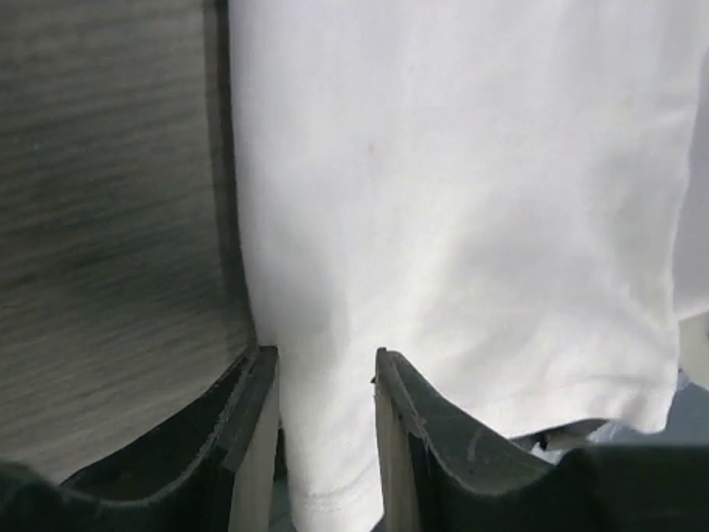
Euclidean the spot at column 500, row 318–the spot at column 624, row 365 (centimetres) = 5.4
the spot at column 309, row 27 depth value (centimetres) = 12.3
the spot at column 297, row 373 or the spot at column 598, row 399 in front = spot at column 297, row 373
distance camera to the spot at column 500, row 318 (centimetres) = 19.6
